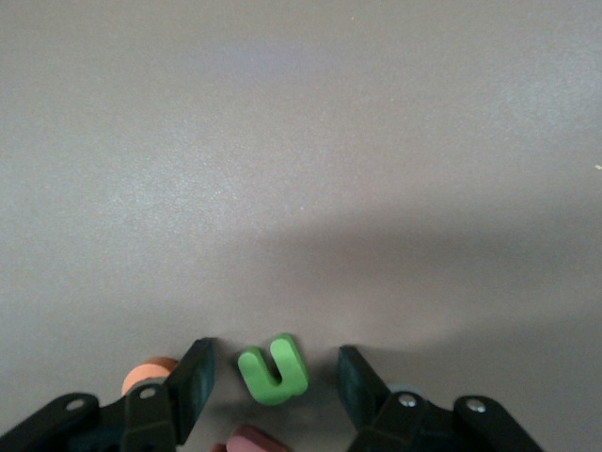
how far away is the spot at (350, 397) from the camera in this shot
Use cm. 12.7cm
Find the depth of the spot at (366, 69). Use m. 0.146m
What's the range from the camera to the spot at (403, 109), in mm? 145mm
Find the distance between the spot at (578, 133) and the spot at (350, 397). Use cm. 13.3cm
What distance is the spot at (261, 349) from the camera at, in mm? 152mm
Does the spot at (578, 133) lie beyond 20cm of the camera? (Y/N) N
